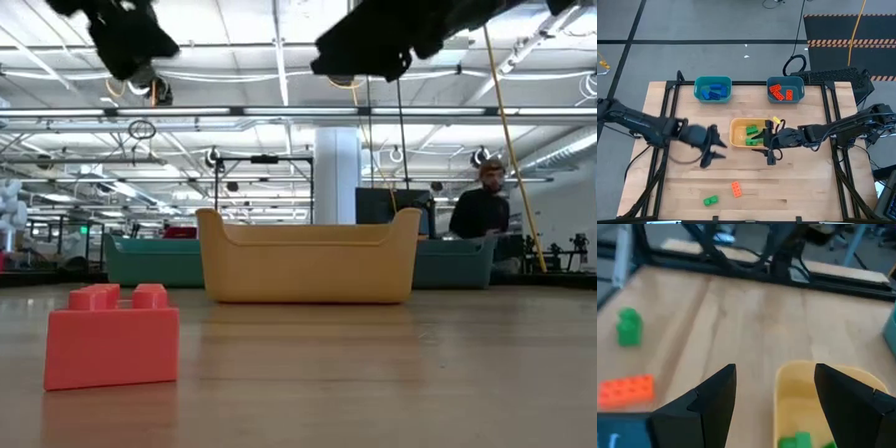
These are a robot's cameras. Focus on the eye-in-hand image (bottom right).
- longest extent of the green block @ column 629, row 326: 6.7 centimetres
- 3D dist the orange block @ column 625, row 391 to the green block @ column 629, row 326: 11.0 centimetres
- the orange block @ column 625, row 391 depth from viewpoint: 25.7 centimetres
